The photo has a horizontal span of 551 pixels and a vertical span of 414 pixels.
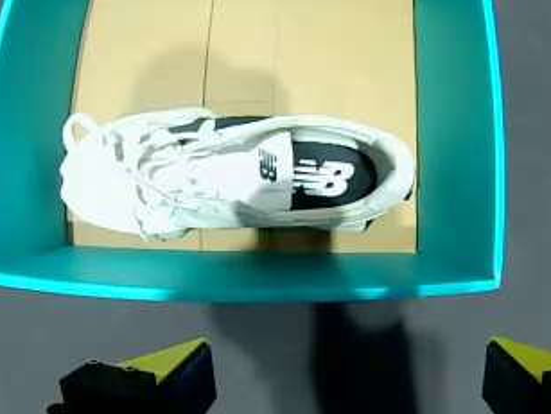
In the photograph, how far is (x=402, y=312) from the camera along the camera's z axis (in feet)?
1.194

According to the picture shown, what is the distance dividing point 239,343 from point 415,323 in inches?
7.17

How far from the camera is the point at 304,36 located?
349mm

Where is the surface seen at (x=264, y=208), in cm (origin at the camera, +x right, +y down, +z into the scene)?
(-0.7, 0.1, 25.2)

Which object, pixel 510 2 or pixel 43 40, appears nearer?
pixel 43 40

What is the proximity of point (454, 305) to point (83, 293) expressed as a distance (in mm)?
352

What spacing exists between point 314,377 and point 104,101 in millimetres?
348

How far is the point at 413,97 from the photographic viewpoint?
13.93 inches

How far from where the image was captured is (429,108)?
0.326 meters

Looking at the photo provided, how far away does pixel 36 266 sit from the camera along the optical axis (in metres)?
0.245

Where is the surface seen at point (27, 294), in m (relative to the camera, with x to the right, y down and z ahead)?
(-0.279, 0.093, 0.349)

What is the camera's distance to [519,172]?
0.365m

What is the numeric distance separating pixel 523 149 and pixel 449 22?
189 millimetres

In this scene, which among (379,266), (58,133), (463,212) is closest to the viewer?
(463,212)

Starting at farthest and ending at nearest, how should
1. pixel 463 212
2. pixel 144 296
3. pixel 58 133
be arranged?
pixel 58 133 → pixel 463 212 → pixel 144 296

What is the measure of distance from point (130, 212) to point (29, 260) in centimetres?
9.9

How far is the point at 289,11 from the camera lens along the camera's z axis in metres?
0.347

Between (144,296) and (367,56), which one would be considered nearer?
(144,296)

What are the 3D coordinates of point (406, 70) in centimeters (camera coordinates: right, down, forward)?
(12.9, -14.0, 35.3)

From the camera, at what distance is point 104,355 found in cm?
35.4

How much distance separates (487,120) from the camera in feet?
0.750

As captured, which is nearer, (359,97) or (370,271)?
(370,271)

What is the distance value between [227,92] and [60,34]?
0.596 ft
